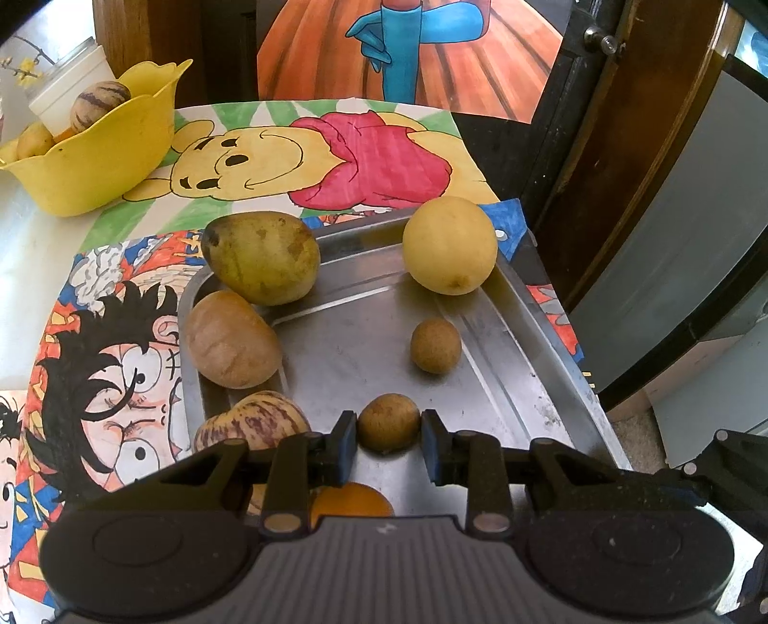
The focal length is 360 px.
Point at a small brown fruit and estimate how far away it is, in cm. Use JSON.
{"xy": [390, 421], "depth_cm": 14.8}
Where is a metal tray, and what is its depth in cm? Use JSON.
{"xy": [516, 386], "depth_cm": 18.8}
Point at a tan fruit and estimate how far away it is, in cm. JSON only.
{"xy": [230, 343], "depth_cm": 14.6}
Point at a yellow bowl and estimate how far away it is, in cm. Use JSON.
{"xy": [110, 148], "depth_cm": 18.8}
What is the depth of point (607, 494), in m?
0.060
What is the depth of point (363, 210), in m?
0.254
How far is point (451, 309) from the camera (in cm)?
21.2
